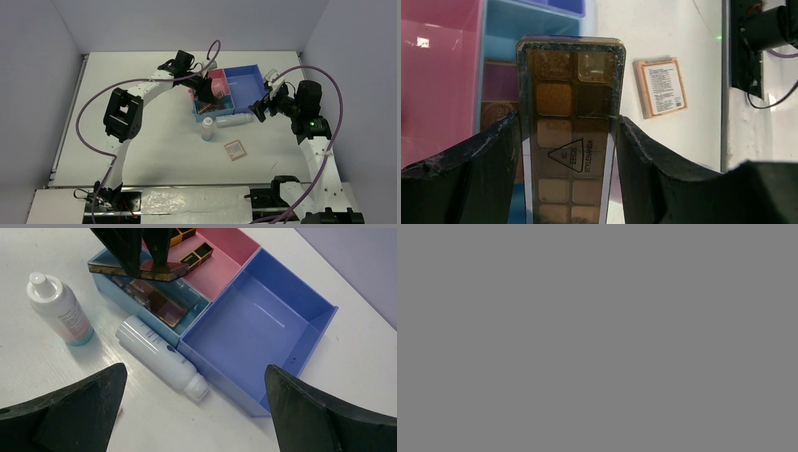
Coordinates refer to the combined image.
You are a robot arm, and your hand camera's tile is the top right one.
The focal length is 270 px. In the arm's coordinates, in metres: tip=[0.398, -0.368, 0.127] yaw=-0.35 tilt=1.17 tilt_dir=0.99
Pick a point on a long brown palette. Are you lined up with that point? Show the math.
Long brown palette: pixel (569, 136)
Spot straight below the gripper: (568, 120)
Gap right in the image ≈ -0.003 m
Gap up in the image ≈ -0.009 m
Image right, in the arm's axes = (cos(yaw), sin(yaw)) = (cos(-0.35), sin(-0.35)) = (0.939, -0.343)
Image up, in the arm's axes = (-sin(yaw), cos(yaw)) = (0.343, 0.939)
Move = gap right × image right + gap up × image up = -0.003 × (0.939, -0.343) + (-0.009) × (0.343, 0.939) = (-0.006, -0.007) m
Goal = tip + move = (0.398, -0.368) + (-0.006, -0.007) = (0.392, -0.375) m
Length of the move = √((-0.006)² + (-0.007)²) = 0.009 m
Lined up (within 0.02 m)? 0.009 < 0.02, so yes
